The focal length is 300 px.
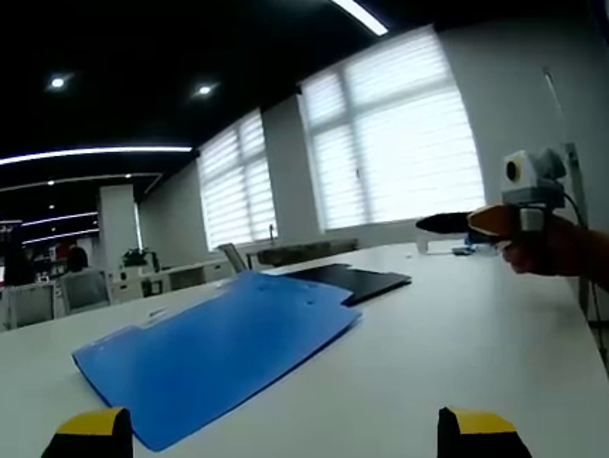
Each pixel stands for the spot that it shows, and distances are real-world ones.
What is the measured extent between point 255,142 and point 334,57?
1.590 m

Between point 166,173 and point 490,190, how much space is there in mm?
5654

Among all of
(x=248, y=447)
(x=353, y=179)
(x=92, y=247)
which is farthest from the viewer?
(x=92, y=247)

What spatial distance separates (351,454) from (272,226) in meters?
3.686

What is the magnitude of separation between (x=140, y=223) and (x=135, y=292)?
159.16 inches

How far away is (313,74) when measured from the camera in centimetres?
305.4

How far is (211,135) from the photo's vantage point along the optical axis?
4570 mm

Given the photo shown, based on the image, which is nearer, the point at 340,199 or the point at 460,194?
the point at 460,194

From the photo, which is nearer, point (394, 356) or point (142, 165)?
point (394, 356)

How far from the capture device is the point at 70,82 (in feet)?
7.134

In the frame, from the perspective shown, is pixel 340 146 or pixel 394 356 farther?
pixel 340 146

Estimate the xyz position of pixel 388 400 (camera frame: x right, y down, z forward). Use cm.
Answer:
(6.3, 12.0, 18.4)

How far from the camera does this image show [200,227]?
500.9cm

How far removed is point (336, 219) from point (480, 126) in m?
1.705

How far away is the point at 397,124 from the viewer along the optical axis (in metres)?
2.502

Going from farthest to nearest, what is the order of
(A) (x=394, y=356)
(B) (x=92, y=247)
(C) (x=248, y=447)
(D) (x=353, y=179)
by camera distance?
(B) (x=92, y=247) → (D) (x=353, y=179) → (A) (x=394, y=356) → (C) (x=248, y=447)

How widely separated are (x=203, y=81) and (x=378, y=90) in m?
2.023

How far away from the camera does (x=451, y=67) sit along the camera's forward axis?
2.063m

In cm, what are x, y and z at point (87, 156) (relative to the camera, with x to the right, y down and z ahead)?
(-356.5, -135.9, 394.4)

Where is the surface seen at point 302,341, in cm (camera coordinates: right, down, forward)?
(-0.2, 12.4, 31.7)

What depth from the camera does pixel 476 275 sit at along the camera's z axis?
57.1 centimetres

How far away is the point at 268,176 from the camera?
3.768m

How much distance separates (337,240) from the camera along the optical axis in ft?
9.484
